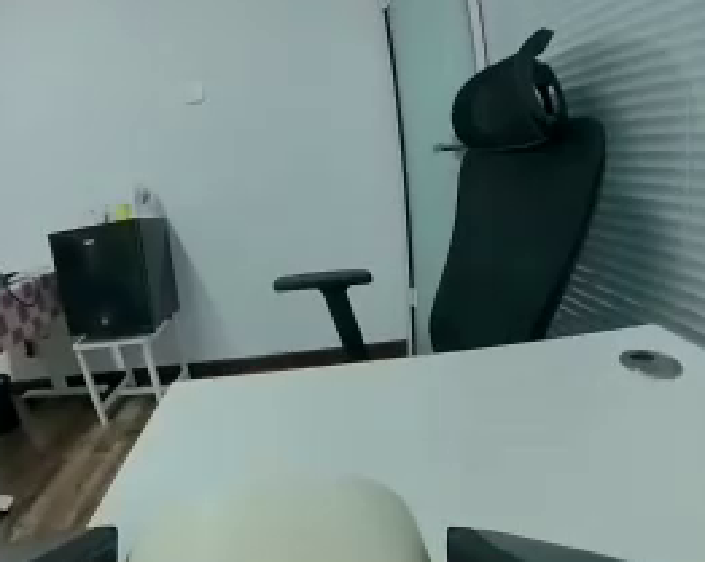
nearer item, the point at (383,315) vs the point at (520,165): point at (520,165)
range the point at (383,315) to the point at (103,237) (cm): 139
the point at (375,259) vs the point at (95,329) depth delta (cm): 48
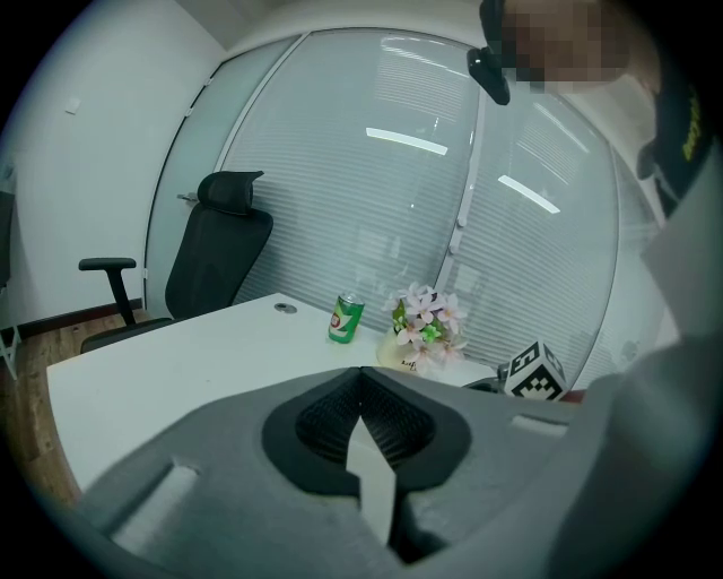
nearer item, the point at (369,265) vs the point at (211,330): point at (211,330)
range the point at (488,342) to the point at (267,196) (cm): 106
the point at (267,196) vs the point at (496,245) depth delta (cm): 10
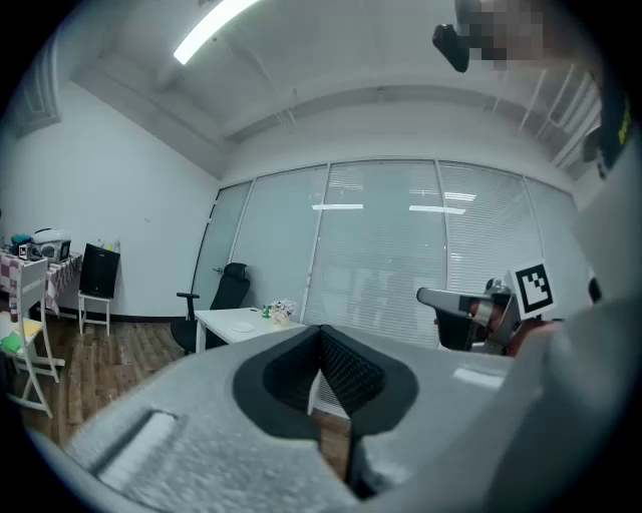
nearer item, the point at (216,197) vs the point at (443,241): point at (443,241)
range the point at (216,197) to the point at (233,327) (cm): 246
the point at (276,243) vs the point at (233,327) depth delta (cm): 76
